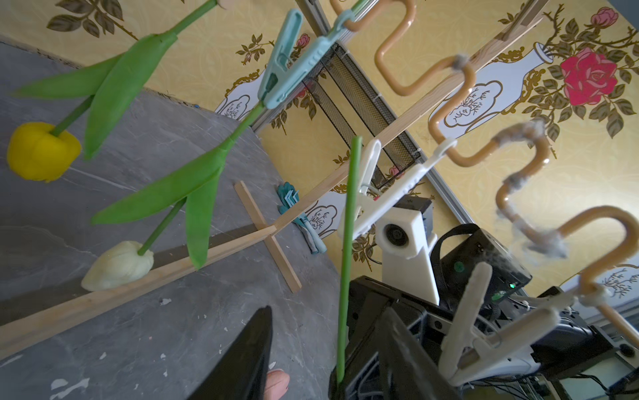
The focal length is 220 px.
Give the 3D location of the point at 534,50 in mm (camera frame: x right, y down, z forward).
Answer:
(570, -358, 593)

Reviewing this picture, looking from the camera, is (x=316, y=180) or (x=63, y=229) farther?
(x=316, y=180)

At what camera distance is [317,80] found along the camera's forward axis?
785 mm

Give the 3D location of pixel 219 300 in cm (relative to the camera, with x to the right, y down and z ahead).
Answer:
(-15.9, 15.7, 34.9)

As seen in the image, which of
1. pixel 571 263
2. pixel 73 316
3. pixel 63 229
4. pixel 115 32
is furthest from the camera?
pixel 571 263

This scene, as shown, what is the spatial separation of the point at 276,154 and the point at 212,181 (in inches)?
27.91

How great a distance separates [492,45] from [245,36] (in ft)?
1.737

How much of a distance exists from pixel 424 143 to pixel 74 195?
0.766m

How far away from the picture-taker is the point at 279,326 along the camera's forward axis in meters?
0.412

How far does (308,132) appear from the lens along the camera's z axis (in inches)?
32.05

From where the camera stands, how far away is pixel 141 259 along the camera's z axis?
0.631ft

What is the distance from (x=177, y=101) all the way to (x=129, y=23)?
0.184 m

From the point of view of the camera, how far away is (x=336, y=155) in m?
0.784

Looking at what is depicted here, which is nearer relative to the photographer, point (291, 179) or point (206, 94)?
point (206, 94)

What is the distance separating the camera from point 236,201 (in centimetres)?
51.4

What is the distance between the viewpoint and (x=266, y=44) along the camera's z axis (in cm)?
61.8

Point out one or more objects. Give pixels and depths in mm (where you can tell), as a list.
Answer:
- yellow flower (41,151)
- white peg (398,191)
- white flower (117,266): 179 mm

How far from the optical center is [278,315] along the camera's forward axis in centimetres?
42.6
